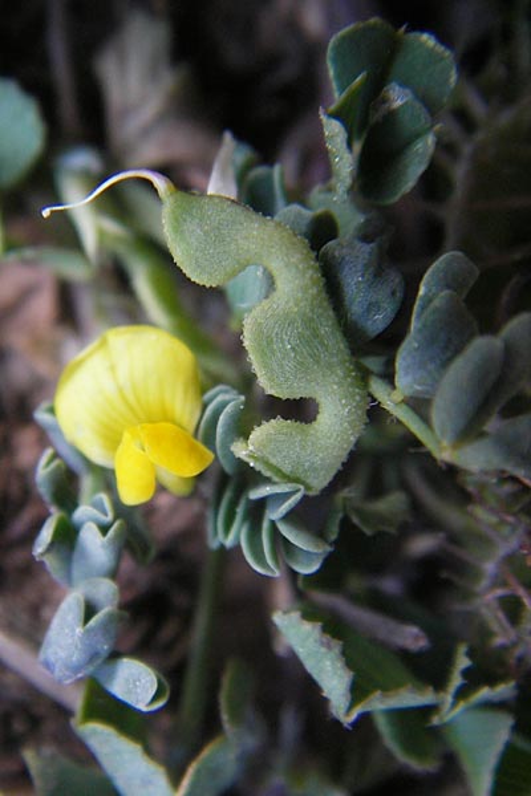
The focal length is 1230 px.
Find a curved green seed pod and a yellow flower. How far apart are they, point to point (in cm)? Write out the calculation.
Curved green seed pod: pixel (270, 328), depth ≈ 5.1 cm
Yellow flower: pixel (136, 410), depth ≈ 5.5 cm
Difference across the image ≈ 0.7 cm
Depth difference = 5.5 - 5.1 = 0.4 cm
Straight-line distance = √(difference across the image² + depth difference²) = √(0.7² + 0.4²) = 0.8 cm
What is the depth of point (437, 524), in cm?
6.5
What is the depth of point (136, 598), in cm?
6.7
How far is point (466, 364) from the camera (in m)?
0.05
